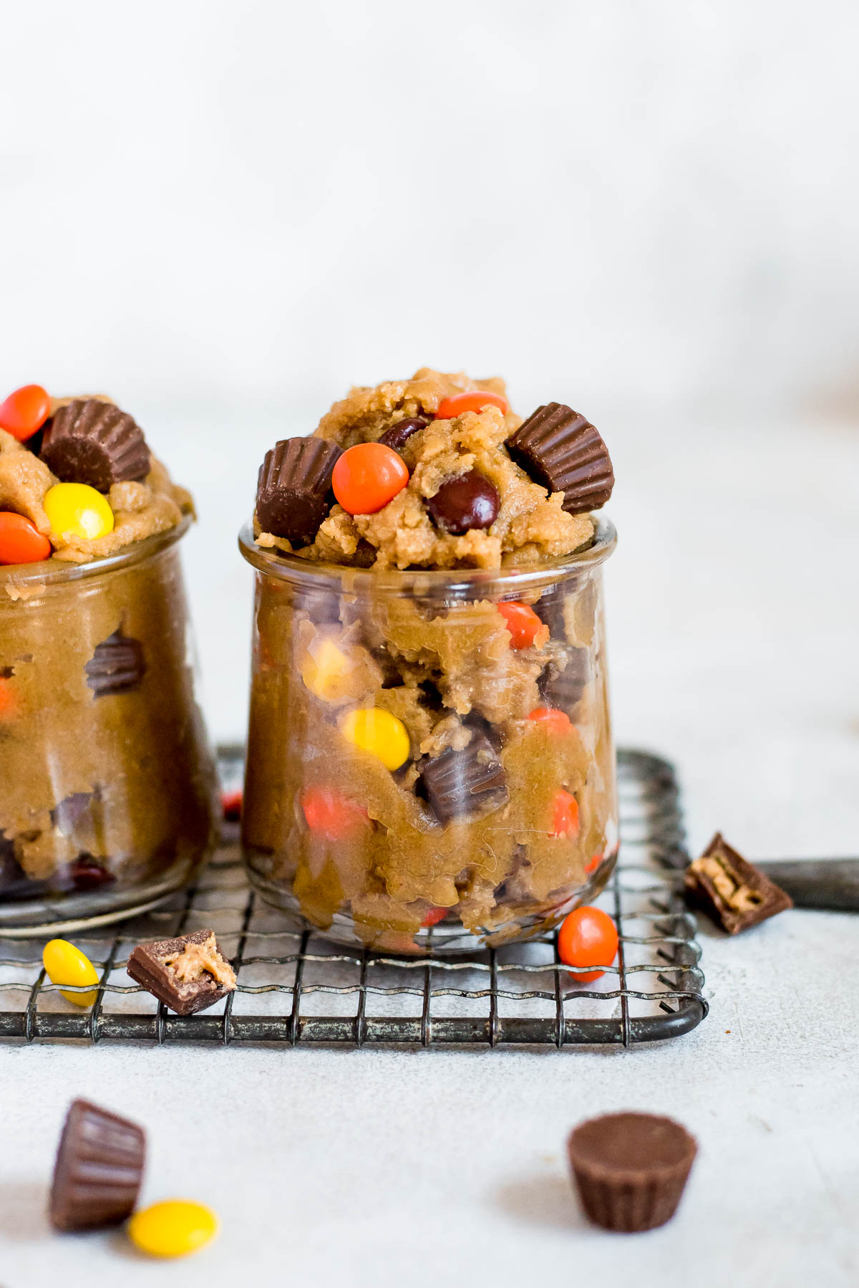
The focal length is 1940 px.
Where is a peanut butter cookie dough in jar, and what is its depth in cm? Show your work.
Location: (430, 669)
Endpoints: (420, 952), (441, 375)
Apparent size = √((441 - 420)² + (952 - 375)²) = 577 px
Actual size ≈ 10.7 cm
Depth = focal length · actual size / apparent size = 1940 · 10.7 / 577 = 36.0 cm
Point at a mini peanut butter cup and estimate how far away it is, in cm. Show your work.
Location: (96, 1170)
Endpoints: (84, 1229), (107, 1112)
Apparent size = √((107 - 84)² + (1229 - 1112)²) = 119 px
Actual size ≈ 1.9 cm
Depth = focal length · actual size / apparent size = 1940 · 1.9 / 119 = 31.0 cm
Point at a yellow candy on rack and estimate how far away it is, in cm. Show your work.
Location: (172, 1228)
Endpoints: (129, 1233), (217, 1223)
Apparent size = √((217 - 129)² + (1233 - 1223)²) = 89 px
Actual size ≈ 1.4 cm
Depth = focal length · actual size / apparent size = 1940 · 1.4 / 89 = 30.5 cm
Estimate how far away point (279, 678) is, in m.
0.372
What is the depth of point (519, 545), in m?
0.356
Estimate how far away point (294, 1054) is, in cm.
35.4
